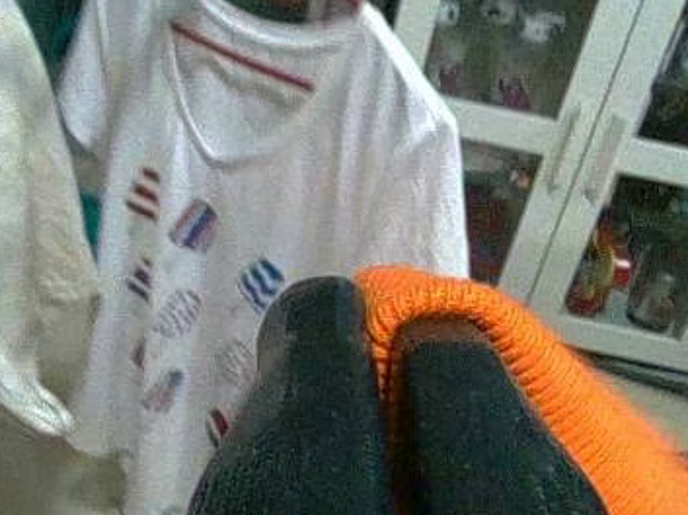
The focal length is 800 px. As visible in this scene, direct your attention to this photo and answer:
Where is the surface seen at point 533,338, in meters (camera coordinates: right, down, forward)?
(0.022, 0.009, 0.094)

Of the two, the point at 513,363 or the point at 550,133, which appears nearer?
the point at 513,363

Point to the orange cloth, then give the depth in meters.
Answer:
(591, 443), 0.095 meters

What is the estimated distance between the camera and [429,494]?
0.066 metres

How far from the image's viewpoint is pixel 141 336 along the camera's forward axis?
718 mm

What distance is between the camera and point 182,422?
2.351 feet

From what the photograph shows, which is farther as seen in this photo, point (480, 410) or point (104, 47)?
point (104, 47)

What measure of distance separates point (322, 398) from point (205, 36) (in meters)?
0.538

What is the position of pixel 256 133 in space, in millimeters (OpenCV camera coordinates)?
(-64, -89, 570)

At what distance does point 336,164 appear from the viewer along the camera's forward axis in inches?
21.26

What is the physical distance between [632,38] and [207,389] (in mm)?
844

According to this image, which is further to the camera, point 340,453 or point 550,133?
point 550,133

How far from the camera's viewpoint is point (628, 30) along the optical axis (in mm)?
1165

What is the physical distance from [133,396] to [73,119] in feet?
0.890

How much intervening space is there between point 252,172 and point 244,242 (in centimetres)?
6.1

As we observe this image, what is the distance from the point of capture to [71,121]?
652 mm

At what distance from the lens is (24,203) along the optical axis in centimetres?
57.0

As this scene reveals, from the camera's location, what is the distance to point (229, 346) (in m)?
0.662
